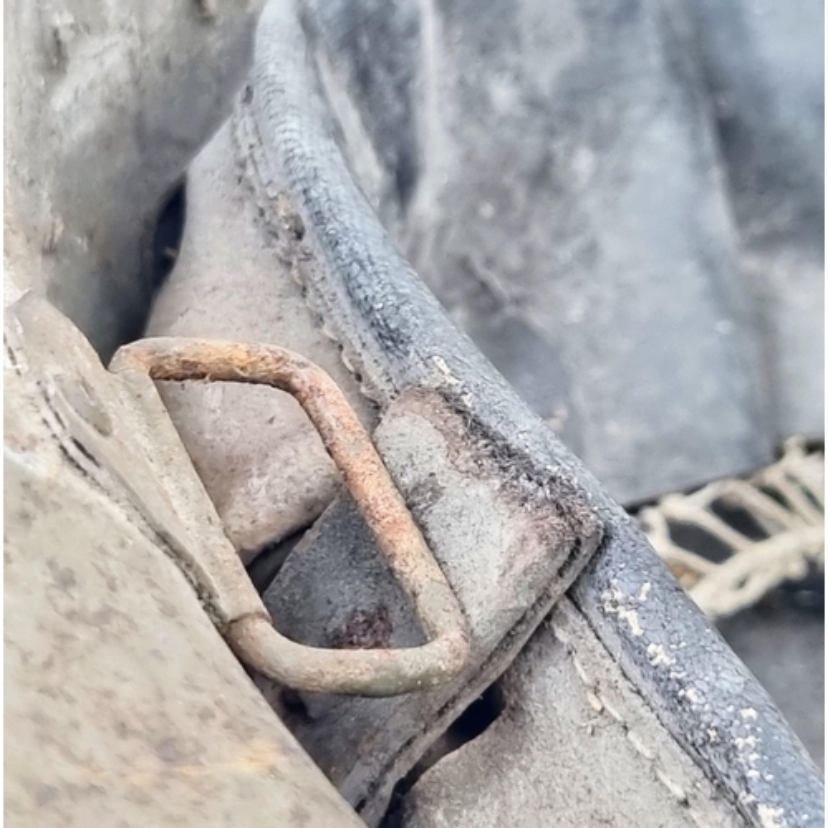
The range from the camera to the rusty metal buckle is 16.8 centimetres.
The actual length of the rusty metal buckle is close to 3.9 centimetres.
